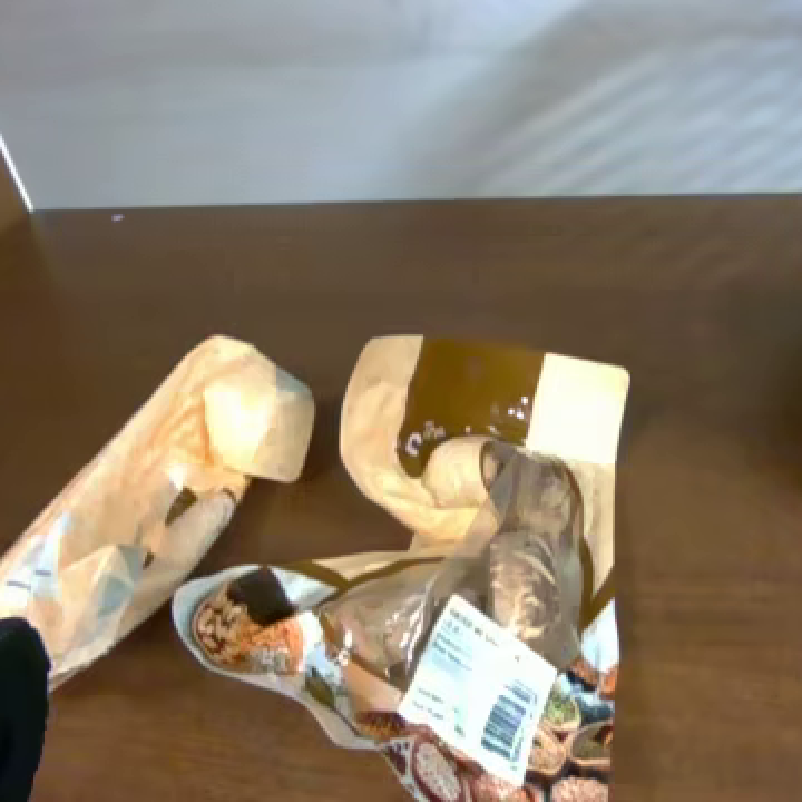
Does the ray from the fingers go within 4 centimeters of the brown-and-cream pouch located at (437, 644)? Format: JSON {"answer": false}
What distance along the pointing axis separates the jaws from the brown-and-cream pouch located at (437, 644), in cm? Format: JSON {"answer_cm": 9.5}
